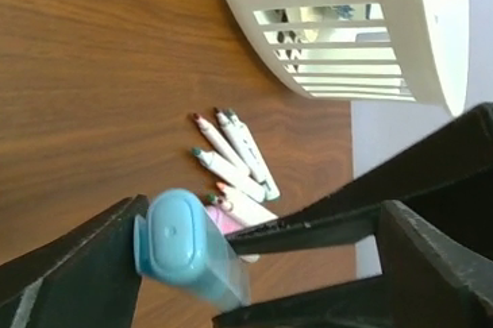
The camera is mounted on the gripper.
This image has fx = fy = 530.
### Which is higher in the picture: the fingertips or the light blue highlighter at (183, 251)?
The fingertips.

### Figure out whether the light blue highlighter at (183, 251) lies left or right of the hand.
Left.

